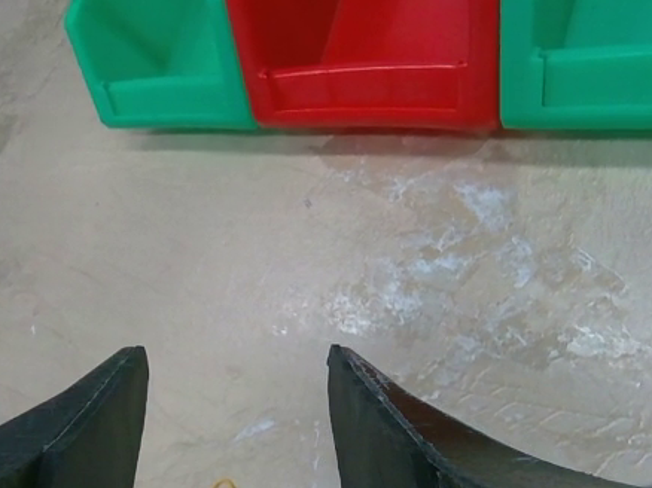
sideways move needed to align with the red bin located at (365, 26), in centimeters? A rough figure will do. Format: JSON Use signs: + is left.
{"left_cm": -7}

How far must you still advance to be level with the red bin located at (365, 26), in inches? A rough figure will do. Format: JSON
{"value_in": 9}

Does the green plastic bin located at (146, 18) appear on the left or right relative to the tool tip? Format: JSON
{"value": "left"}

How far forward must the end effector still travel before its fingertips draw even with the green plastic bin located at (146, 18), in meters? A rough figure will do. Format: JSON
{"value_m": 0.29}

